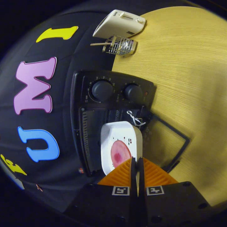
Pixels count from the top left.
Prompt: How much distance separates the camera from the open toaster oven near <110, 103>?
[1] 0.356 m
[2] 0.179 m
[3] 0.090 m
Response: 2

Prompt: Kindly provide the distance between the open toaster oven near <110, 103> and pixel <117, 104>. I need it in m.
Response: 0.015 m

Prompt: Report the depth value at pixel <76, 92>.
[1] 0.238 m
[2] 0.148 m
[3] 0.382 m
[4] 0.612 m
Response: 2

